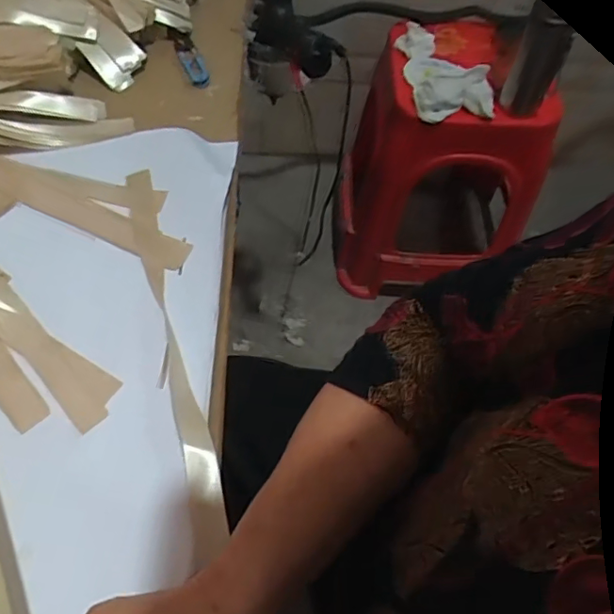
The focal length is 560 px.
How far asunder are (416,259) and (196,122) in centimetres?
76.0

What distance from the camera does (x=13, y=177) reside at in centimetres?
55.6

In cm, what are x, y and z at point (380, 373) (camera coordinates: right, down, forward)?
(4.8, 4.3, 36.4)

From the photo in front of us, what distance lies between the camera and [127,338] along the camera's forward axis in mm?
472

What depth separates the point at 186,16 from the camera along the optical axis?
0.707 metres

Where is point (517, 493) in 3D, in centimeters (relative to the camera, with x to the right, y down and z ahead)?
(9.8, 8.7, 26.3)

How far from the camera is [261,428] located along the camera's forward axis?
57.1 cm

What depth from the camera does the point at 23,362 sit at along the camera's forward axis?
1.482 ft

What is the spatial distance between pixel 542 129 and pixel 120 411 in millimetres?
928

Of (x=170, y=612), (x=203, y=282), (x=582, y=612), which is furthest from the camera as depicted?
(x=203, y=282)

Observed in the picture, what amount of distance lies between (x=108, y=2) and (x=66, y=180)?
24.3 centimetres

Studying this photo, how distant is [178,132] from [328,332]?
0.792 meters

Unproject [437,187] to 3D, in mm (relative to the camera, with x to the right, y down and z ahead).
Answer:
(320, -292, 1379)

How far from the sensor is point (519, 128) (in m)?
1.022

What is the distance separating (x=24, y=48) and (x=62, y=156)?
0.490 feet

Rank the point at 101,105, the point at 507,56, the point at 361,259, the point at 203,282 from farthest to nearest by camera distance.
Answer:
the point at 361,259 > the point at 507,56 > the point at 101,105 > the point at 203,282

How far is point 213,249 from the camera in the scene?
1.693ft

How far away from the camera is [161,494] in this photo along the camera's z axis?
394 mm

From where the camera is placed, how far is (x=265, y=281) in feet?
4.509

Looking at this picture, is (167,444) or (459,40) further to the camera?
(459,40)

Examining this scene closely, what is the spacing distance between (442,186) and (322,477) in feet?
3.828

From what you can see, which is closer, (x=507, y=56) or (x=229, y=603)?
(x=229, y=603)

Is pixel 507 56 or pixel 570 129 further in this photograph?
pixel 570 129
